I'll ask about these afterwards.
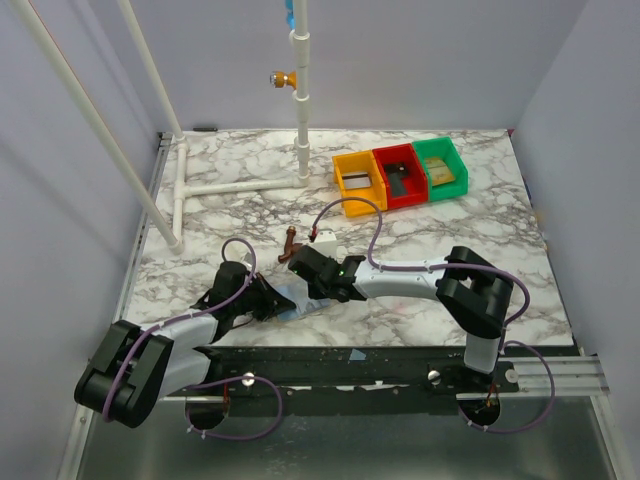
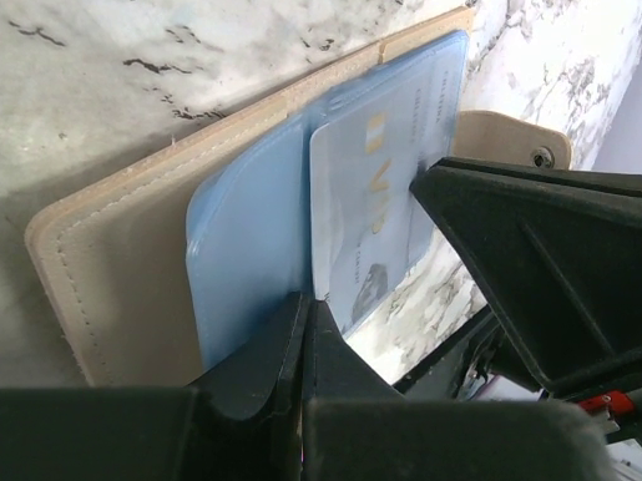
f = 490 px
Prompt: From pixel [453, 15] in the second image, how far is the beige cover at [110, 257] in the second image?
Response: about 13.6 centimetres

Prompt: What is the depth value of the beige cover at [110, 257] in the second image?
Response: about 8.5 centimetres

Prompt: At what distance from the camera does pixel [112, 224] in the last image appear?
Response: about 8.2 centimetres

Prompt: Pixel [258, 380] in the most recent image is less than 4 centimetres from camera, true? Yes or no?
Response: no

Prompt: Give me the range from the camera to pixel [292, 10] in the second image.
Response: about 10.5 centimetres

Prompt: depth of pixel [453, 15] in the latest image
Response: about 16.2 centimetres

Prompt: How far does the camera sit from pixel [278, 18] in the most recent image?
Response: about 10.2 centimetres

